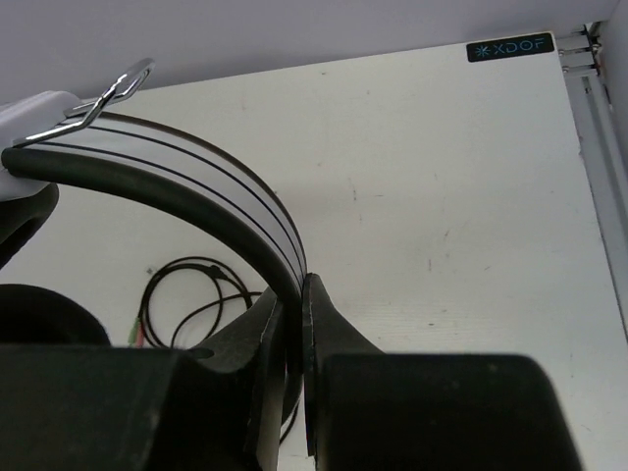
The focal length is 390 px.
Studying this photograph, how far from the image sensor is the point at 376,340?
444 millimetres

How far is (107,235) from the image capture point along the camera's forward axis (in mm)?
580

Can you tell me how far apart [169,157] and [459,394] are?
8.5 centimetres

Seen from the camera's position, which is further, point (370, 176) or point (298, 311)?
point (370, 176)

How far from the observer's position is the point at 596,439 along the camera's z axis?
1.204 feet

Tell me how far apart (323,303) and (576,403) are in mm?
401

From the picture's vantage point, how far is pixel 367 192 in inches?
19.93

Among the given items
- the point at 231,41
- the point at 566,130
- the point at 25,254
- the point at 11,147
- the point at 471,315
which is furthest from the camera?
the point at 25,254

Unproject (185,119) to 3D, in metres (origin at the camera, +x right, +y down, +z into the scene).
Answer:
(-0.208, -0.198, 0.620)

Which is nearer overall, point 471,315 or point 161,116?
point 471,315

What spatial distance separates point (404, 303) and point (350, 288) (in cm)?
6.6

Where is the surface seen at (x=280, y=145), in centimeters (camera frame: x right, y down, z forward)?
(-5.0, -14.0, 56.2)

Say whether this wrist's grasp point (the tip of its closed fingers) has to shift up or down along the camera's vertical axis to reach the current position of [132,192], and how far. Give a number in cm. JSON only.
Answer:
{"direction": "up", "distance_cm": 2.7}

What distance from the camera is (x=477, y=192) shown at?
47.3cm

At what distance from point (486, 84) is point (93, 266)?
61.8 cm

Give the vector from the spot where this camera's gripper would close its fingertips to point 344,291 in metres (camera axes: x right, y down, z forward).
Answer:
(0.044, 0.045, 0.321)

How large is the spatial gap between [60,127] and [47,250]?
0.622 m

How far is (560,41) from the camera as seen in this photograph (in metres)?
0.527

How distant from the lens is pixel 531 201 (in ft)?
1.491

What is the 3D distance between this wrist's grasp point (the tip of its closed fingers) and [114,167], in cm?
8.2

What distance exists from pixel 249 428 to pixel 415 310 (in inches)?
16.00

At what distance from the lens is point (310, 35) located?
1.815ft

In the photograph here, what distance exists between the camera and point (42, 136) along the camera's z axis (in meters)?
0.087

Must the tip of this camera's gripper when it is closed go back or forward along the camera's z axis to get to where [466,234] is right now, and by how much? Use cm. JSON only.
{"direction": "forward", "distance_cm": 31.0}

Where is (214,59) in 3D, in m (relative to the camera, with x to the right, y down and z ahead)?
(-0.157, -0.286, 0.600)

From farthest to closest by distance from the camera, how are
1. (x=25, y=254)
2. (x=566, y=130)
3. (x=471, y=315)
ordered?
(x=25, y=254), (x=566, y=130), (x=471, y=315)

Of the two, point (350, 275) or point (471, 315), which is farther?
point (350, 275)
